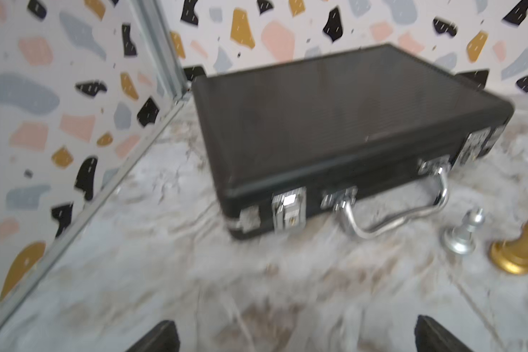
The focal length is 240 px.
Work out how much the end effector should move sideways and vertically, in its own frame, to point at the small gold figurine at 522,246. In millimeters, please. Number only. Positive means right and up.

(170, -26)

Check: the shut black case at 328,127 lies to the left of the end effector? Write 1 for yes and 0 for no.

0

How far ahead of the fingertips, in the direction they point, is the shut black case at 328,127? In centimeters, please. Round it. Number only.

15

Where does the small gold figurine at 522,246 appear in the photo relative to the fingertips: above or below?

above

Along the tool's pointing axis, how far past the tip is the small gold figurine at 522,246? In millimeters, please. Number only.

82

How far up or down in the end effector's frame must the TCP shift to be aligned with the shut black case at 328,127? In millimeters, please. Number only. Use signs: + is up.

41

